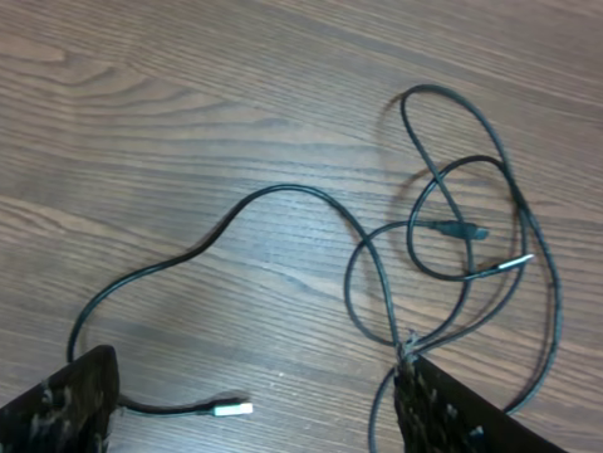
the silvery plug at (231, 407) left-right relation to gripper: left
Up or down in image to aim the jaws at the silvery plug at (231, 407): down
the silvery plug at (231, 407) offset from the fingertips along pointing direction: 155 mm
